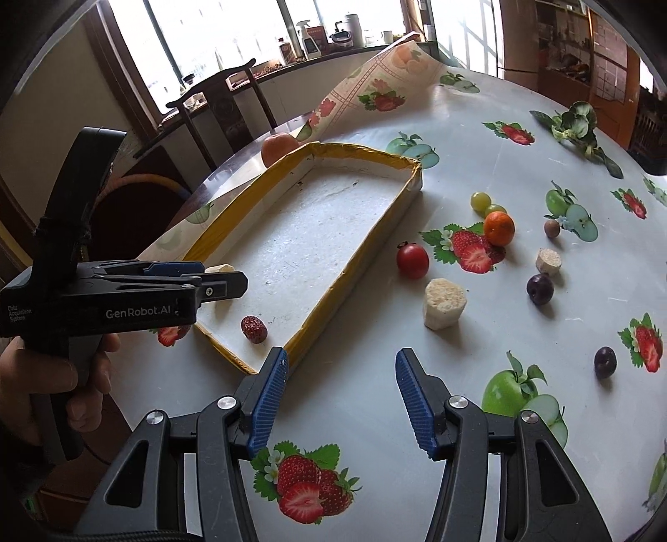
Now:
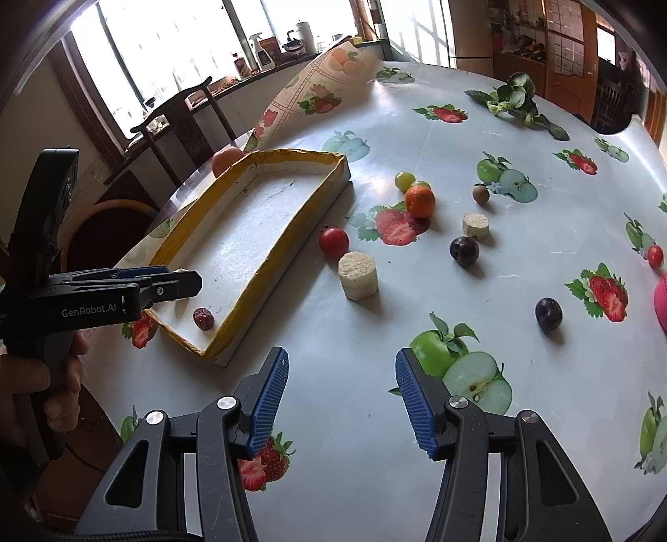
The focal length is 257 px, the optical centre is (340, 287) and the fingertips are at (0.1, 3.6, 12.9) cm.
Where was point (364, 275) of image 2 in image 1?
[456, 309]
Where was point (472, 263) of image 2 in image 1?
[546, 303]
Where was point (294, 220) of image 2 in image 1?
[372, 231]
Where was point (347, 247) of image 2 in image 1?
[427, 268]
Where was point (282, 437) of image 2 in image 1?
[347, 473]
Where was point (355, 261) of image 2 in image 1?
[444, 290]
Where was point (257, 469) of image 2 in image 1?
[313, 502]
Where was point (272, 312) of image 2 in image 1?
[339, 332]
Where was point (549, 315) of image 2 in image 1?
[607, 365]
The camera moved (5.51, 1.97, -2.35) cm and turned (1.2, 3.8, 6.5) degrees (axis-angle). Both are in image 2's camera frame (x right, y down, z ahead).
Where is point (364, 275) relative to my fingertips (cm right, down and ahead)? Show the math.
In image 1: (456, 309)
Lens distortion: too large to triangulate
Depth by eye: about 20.4 cm
Right of the camera = (x - centre x) * depth / focal length = (364 - 340) * 20.4 / 257 = 1.9 cm
Down from the camera = (y - centre y) * depth / focal length = (275 - 287) * 20.4 / 257 = -1.0 cm
Offset = (right, down, depth) - fingertips = (1.9, -1.0, 20.4) - (0.1, 3.6, 12.9) = (1.8, -4.6, 7.5) cm
Between the fingers? no
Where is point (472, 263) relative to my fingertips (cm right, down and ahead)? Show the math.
In image 1: (546, 303)
Lens distortion: too large to triangulate
Depth by eye: about 21.4 cm
Right of the camera: about 12.1 cm
Down from the camera: about -2.2 cm
Offset = (right, down, depth) - fingertips = (12.1, -2.2, 21.4) - (0.1, 3.6, 12.9) = (12.0, -5.8, 8.5) cm
Between the fingers? no
